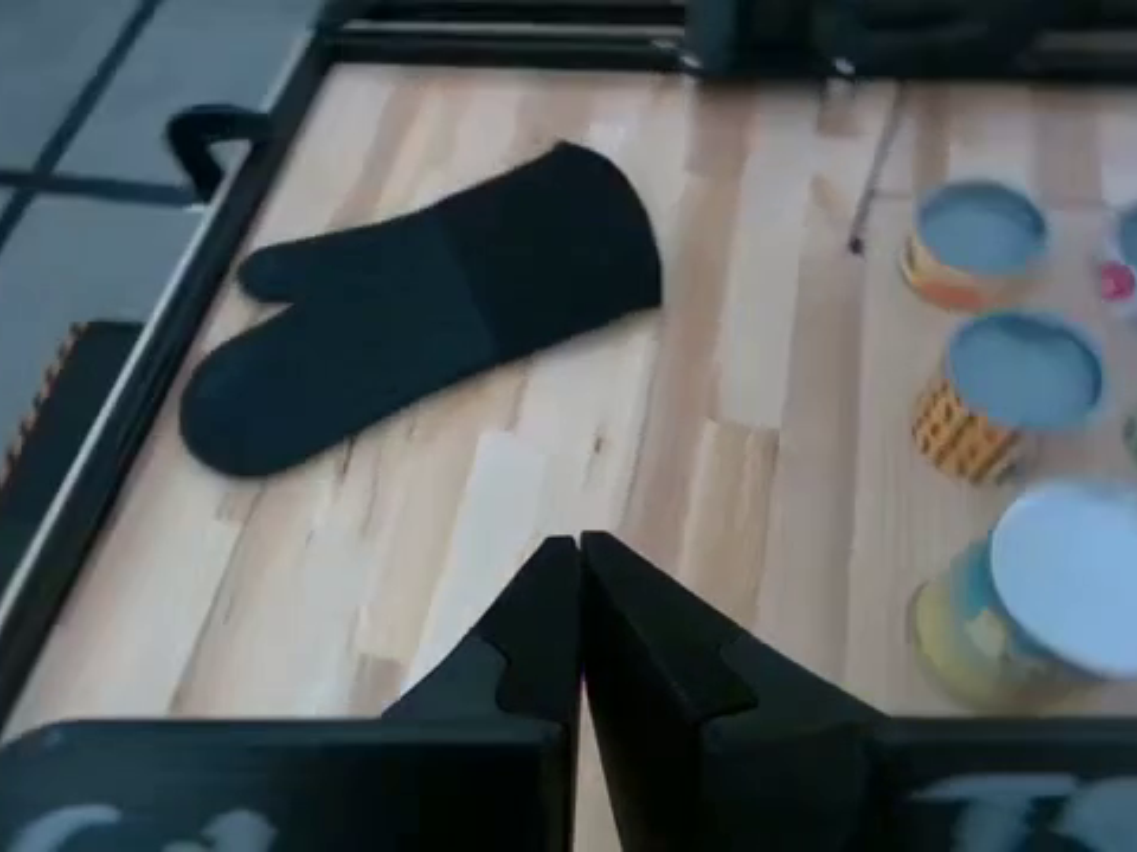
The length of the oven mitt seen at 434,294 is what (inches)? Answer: around 13.2 inches
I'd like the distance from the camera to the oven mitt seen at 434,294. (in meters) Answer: Roughly 0.514 meters.
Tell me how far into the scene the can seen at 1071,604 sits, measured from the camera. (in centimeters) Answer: 25.0 centimeters.
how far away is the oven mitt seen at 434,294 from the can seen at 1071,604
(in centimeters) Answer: I get 38.3 centimeters.
